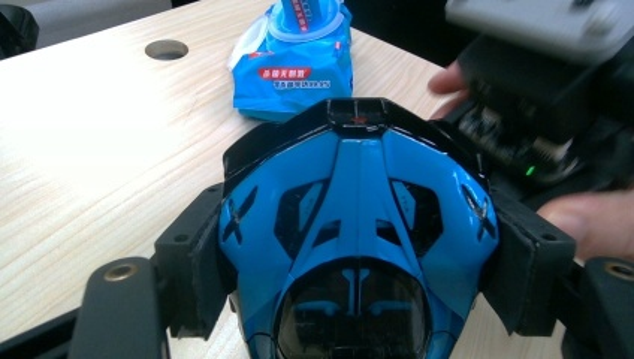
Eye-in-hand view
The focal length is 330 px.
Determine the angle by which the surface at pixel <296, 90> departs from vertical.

21°

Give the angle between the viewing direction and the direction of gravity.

41°

